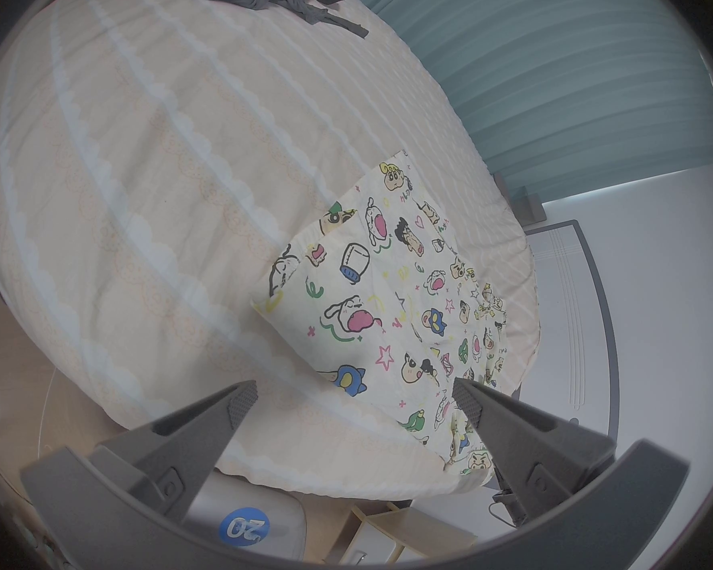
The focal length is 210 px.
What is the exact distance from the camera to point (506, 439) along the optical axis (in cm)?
5.0

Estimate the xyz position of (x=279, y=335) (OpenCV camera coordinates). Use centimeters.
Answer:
(-5.7, 3.8, 14.7)

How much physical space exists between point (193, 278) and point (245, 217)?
6.0 centimetres

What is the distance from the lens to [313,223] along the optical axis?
15.3cm

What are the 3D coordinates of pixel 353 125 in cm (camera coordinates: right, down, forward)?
(-0.4, -22.0, 24.4)

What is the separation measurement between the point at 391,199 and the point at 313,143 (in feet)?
0.408

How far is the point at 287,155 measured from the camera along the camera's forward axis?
17.3cm

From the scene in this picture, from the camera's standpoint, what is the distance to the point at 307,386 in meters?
0.156

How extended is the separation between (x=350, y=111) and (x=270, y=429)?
38.1 cm

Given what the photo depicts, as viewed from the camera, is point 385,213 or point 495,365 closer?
point 385,213

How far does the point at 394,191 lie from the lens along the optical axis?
27.6cm

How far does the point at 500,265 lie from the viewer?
0.618 meters

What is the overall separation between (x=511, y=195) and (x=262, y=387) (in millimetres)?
1963

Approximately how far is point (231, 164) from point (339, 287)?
0.442 feet

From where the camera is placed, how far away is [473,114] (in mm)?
982

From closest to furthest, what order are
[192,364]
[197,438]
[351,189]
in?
1. [197,438]
2. [192,364]
3. [351,189]

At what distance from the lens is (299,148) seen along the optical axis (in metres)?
0.182

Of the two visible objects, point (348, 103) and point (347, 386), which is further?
point (348, 103)

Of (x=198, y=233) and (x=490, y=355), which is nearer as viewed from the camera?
(x=198, y=233)

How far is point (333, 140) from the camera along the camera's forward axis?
0.704ft

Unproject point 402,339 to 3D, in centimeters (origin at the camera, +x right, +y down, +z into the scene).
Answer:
(4.8, 5.6, 20.8)

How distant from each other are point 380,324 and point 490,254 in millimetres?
539

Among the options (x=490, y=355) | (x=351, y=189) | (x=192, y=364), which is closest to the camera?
(x=192, y=364)
